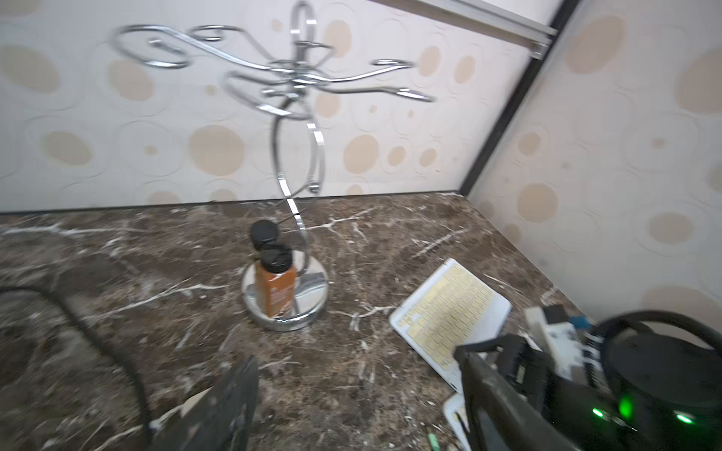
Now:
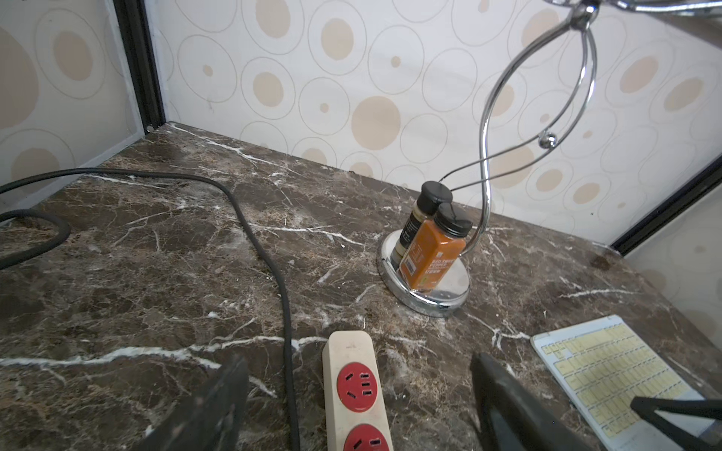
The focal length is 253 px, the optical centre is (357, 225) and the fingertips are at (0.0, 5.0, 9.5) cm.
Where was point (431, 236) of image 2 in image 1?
[263, 276]
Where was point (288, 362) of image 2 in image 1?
[149, 445]
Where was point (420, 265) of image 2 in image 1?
[266, 299]
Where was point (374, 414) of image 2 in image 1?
out of view
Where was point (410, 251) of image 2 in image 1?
[257, 287]
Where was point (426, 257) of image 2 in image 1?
[266, 293]
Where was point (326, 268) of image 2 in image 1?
[185, 329]
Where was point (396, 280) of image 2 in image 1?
[257, 313]
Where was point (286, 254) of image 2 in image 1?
[136, 334]
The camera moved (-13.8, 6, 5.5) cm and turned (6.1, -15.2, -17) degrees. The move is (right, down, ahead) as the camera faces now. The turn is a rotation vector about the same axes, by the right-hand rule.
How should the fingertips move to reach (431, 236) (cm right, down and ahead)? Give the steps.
In image 1: (263, 276)
Lens distortion: small
With the camera's turn undone = (263, 276) rotated by (-6.1, 15.2, 17) degrees = (318, 281)
Disparity in x = 318 - 431 = -113 px
Pixels from centre = 318 - 357 = -39 px
Depth = (focal length × move right - pixels from centre × move ahead) / disparity = (253 × (-13.8) - (-39) × 5.5) / (-113) = (-3491.4 - (-214.5)) / (-113) = -3276.9 / (-113) = 29.0 cm
Right of the camera = (x - centre x) × depth / focal length = (431 - 357) × 29.0 / 253 = 8.5 cm
Down from the camera = (y - centre y) × depth / focal length = (236 - 225) × 29.0 / 253 = 1.3 cm
Offset = (right, down, depth) - fingertips = (8.5, 1.3, 29.0) - (0.0, 5.0, 9.5) = (8.5, -3.7, 19.5) cm
Between the fingers? no
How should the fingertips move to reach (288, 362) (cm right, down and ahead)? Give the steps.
In image 1: (149, 445)
Lens distortion: small
With the camera's turn undone = (149, 445) rotated by (-6.1, 15.2, 17) degrees = (182, 392)
Disparity in x = 182 - 288 = -106 px
Pixels from centre = 182 - 357 = -175 px
Depth = (focal length × move right - pixels from centre × move ahead) / disparity = (253 × (-13.8) - (-175) × 5.5) / (-106) = (-3491.4 - (-962.5)) / (-106) = -2528.9 / (-106) = 23.9 cm
Right of the camera ≈ -6.6 cm
Down from the camera ≈ 12.2 cm
Offset = (right, down, depth) - fingertips = (-6.6, 12.2, 23.9) - (0.0, 5.0, 9.5) = (-6.6, 7.2, 14.4) cm
Between the fingers? no
